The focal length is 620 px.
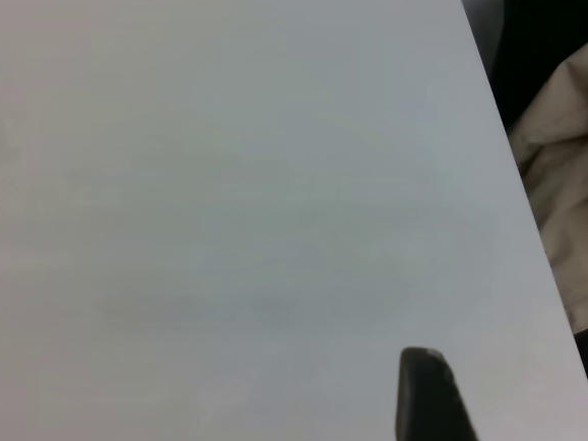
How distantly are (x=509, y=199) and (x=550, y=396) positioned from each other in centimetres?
17.7

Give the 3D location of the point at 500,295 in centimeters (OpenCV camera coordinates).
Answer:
(16.9, 6.2, 51.5)

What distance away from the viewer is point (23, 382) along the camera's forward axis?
45.7 cm

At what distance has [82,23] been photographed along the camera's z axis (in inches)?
25.13

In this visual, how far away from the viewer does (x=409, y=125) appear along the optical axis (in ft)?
1.98

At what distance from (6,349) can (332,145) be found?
0.33 m

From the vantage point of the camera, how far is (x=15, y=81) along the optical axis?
59.7cm

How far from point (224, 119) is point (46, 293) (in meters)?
0.23

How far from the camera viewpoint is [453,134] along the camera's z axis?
0.60m

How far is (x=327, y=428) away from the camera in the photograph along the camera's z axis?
0.45 m

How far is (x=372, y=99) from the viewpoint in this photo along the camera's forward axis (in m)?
0.62

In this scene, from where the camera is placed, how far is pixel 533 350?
1.612 ft

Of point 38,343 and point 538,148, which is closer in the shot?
point 38,343

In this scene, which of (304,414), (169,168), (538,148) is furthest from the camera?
(538,148)

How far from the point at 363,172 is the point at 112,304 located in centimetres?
25.0

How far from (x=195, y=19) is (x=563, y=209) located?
18.91 inches

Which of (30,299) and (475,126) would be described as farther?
(475,126)

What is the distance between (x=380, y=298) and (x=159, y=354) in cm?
18.1

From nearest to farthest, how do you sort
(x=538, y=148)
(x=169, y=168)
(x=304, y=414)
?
(x=304, y=414) → (x=169, y=168) → (x=538, y=148)

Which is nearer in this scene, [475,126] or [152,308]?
[152,308]

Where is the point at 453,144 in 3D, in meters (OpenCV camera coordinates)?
(0.152, -0.072, 0.594)

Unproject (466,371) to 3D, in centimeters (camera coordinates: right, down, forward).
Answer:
(13.2, 11.5, 47.8)

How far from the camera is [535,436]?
0.46 m
